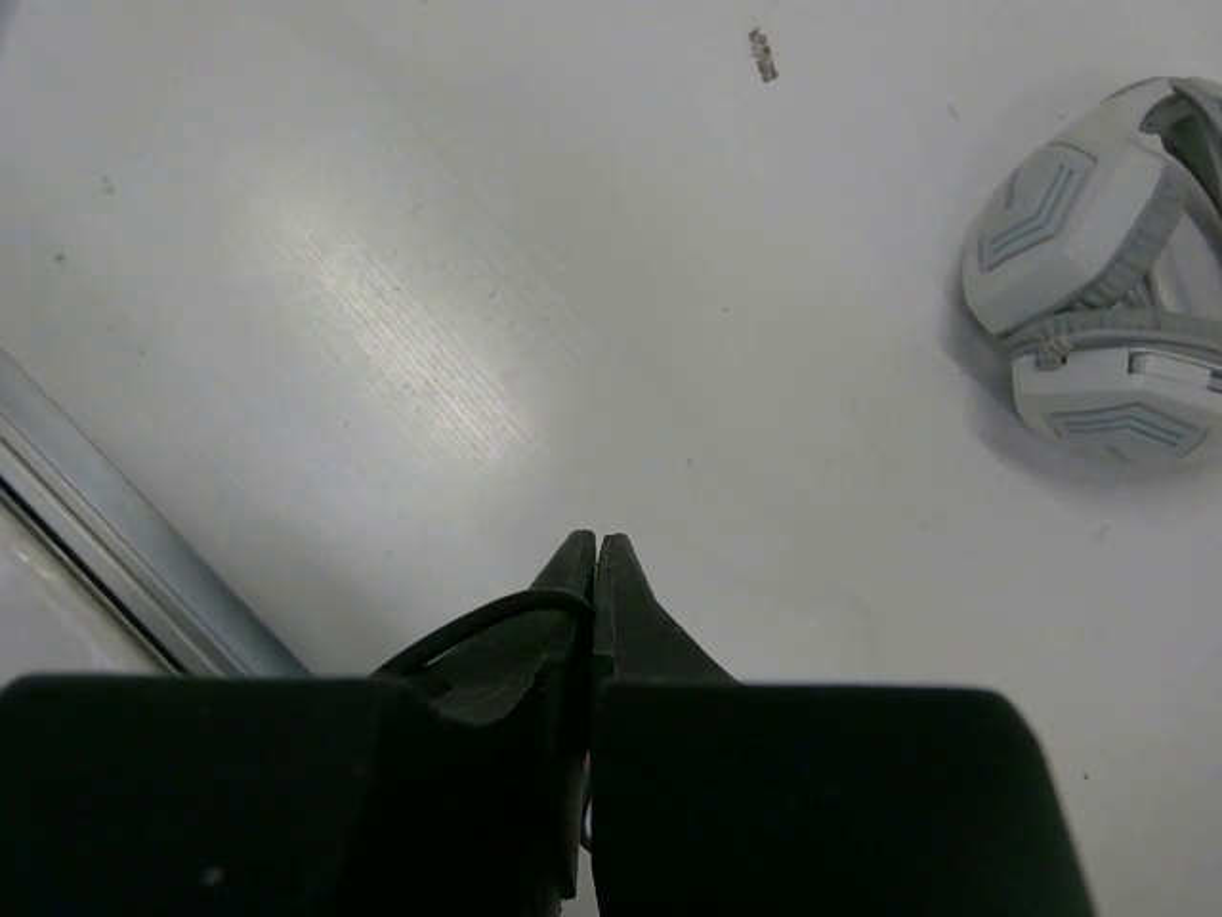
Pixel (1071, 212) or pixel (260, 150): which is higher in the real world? Pixel (1071, 212).
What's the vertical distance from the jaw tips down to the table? 8.4 inches.
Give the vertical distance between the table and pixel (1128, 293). 3.0 inches.
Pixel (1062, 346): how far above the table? 3.2 inches.
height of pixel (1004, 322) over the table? 1.9 inches.
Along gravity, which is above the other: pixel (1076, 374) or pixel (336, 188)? Pixel (1076, 374).
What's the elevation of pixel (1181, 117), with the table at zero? 2.2 inches.
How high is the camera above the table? 14.3 inches.
